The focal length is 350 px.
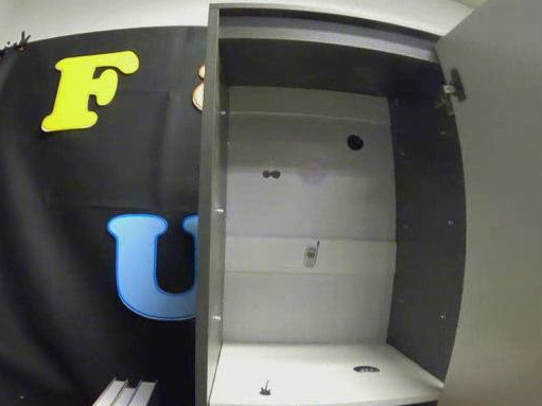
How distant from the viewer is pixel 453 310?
43.1 centimetres

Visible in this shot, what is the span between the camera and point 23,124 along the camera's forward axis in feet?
2.58

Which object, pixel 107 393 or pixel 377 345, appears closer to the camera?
pixel 107 393

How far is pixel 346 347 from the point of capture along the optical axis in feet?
2.06

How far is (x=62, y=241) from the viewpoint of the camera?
766 millimetres

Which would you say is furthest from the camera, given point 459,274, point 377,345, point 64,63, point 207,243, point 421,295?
point 64,63

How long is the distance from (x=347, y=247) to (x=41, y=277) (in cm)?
76.7

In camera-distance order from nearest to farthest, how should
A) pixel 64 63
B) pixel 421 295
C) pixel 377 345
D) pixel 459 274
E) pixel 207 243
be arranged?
pixel 207 243 → pixel 459 274 → pixel 421 295 → pixel 377 345 → pixel 64 63

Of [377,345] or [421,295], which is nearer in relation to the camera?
[421,295]

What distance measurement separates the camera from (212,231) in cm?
39.2

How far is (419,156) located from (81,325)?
0.92 m

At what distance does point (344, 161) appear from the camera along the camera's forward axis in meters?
0.71

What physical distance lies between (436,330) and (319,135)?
1.597ft

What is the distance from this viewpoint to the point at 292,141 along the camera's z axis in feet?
2.32

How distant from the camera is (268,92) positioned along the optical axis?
72.1 cm

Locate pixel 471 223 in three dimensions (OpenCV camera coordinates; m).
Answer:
(0.280, 0.019, 0.414)

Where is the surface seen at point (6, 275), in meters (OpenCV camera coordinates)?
(-0.730, 0.202, 0.713)

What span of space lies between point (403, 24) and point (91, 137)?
2.639 feet

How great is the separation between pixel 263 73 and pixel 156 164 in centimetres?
40.0

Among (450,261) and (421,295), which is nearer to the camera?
(450,261)

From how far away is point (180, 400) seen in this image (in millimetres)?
744

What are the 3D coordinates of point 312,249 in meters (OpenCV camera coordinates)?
(0.084, 0.104, 0.673)

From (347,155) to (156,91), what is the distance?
0.56 metres
